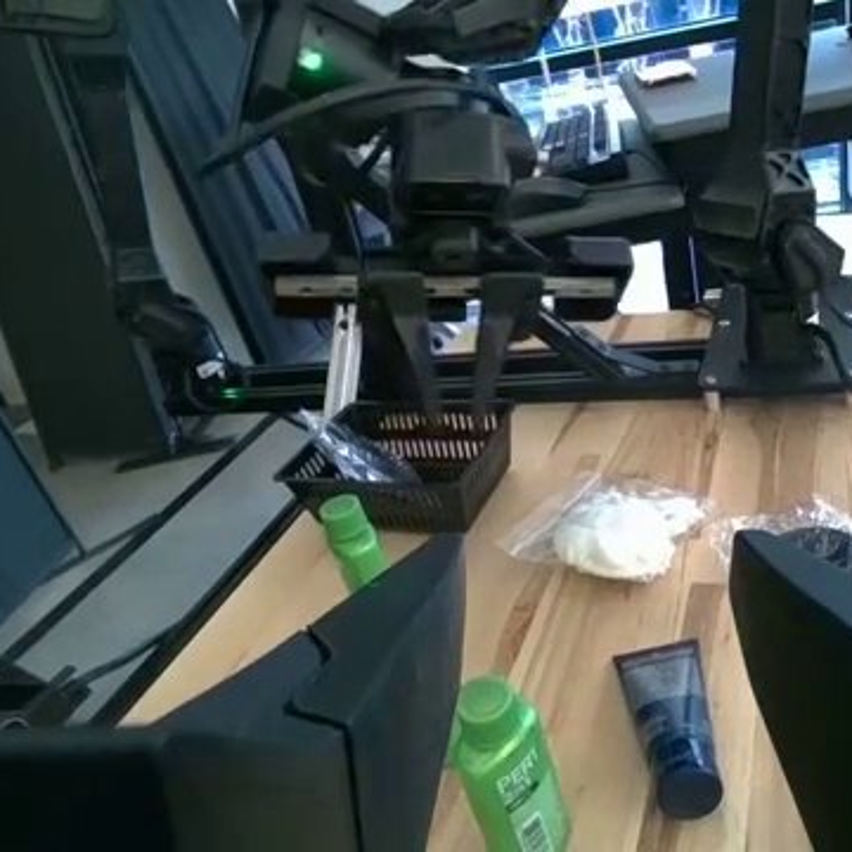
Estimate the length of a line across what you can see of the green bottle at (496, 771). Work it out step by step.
Actual size: about 3.7 cm
Edges: (462, 782), (550, 755)
Size in pixels = sqrt((550 - 462)^2 + (782 - 755)^2) = 92 px
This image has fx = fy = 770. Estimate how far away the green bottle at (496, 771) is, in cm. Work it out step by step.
Depth = focal length * actual size / size in pixels = 770 * 3.7 / 92 = 31.0 cm
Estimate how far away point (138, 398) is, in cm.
270.3
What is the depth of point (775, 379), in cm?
59.6
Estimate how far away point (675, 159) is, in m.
0.967
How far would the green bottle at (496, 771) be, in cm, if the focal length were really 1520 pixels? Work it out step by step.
Depth = focal length * actual size / size in pixels = 1520 * 3.7 / 92 = 61.1 cm
